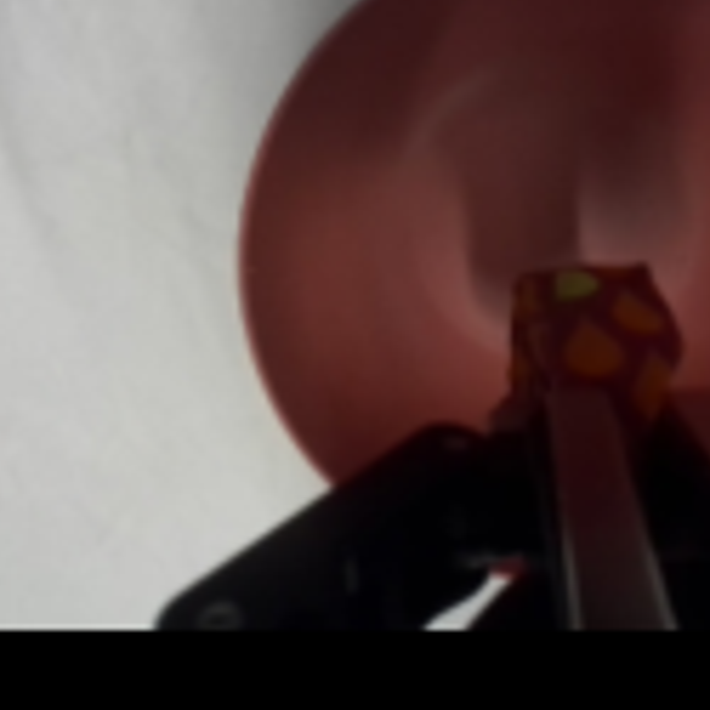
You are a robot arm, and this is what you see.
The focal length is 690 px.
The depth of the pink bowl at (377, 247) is 0.217 m.
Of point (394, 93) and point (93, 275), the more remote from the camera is point (93, 275).
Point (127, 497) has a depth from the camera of 0.280 m.
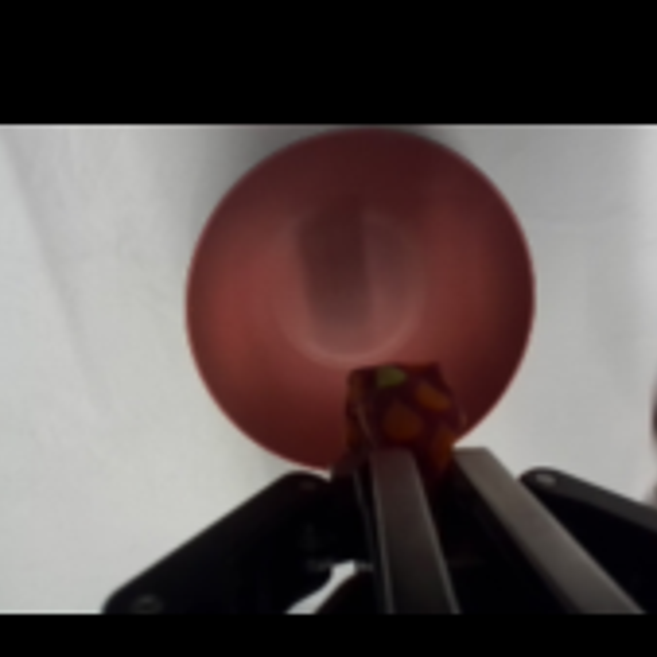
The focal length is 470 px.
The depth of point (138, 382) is 0.301 m.
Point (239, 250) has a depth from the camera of 0.261 m.
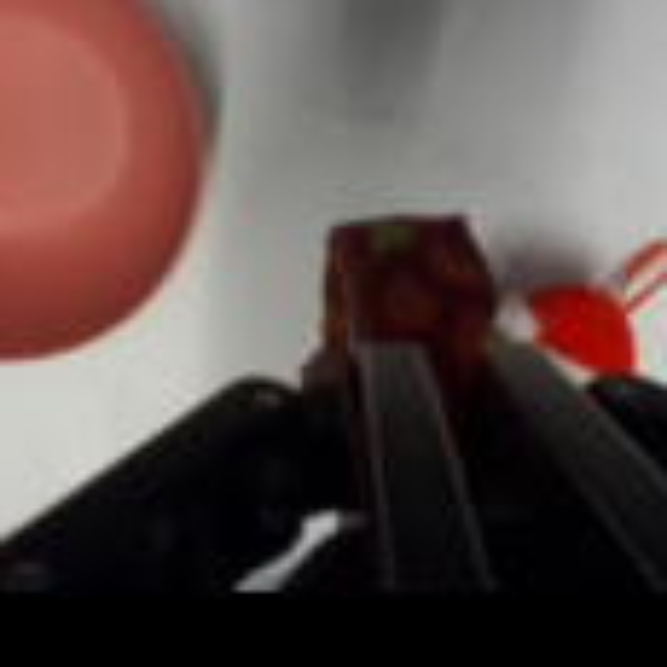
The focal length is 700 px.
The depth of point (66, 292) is 0.297 m.
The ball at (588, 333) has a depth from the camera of 0.303 m.
